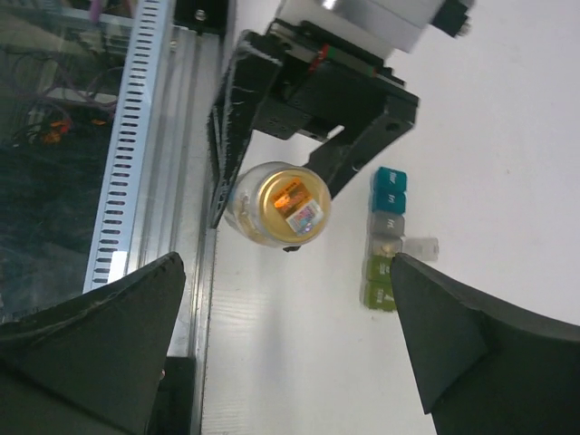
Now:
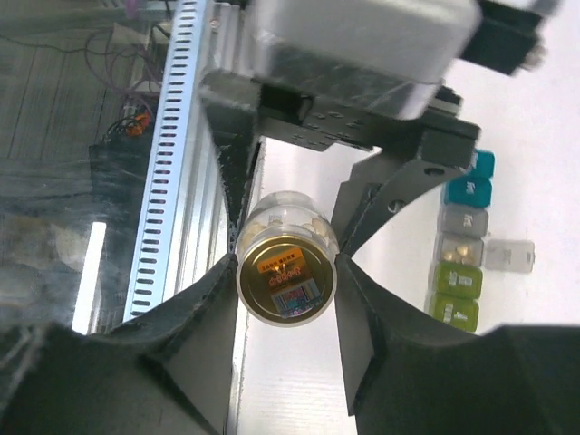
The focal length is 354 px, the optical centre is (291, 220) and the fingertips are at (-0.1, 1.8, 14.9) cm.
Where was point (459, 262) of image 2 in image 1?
[384, 256]
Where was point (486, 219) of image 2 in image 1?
[403, 223]
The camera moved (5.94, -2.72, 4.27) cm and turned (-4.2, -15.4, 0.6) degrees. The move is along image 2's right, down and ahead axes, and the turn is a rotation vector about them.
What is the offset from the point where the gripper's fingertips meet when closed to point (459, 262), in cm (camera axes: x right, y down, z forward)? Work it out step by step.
Same point in image 1: (384, 256)
Lens distortion: small
Without the rotation = (384, 256) rotated by (4.2, 15.4, -0.6) degrees = (496, 231)
Parallax in x = 496 - 459 = 37 px
Pixels from centre = 496 - 291 = 205 px
Depth = (focal length * move right - pixels from centre * move ahead) / parallax = (354 * 5.94 - 205 * 4.27) / 37 = (2102.76 - 875.35) / 37 = 1227.41 / 37 = 33.2 cm
Right of the camera ~ 15.9 cm
Down from the camera ~ 4.0 cm
From the fingertips = (right, down, depth) - fingertips = (15.9, 4.0, 33.2) - (-0.1, 1.8, 14.9) = (16.0, 2.2, 18.3) cm
If I closed now, would that point be between the fingertips? no
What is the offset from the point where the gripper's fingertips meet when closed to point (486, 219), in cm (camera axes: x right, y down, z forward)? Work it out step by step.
Same point in image 1: (403, 223)
Lens distortion: small
Without the rotation = (403, 223) rotated by (4.2, 15.4, -0.6) degrees = (521, 194)
Parallax in x = 521 - 486 = 35 px
Pixels from centre = 521 - 291 = 230 px
Depth = (focal length * move right - pixels from centre * move ahead) / parallax = (354 * 5.94 - 230 * 4.27) / 35 = (2102.76 - 982.1) / 35 = 1120.66 / 35 = 32.0 cm
Right of the camera ~ 17.8 cm
Down from the camera ~ 0.0 cm
From the fingertips = (right, down, depth) - fingertips = (17.8, 0.0, 32.0) - (-0.1, 1.8, 14.9) = (17.9, -1.8, 17.1) cm
If I closed now, would that point be between the fingertips? no
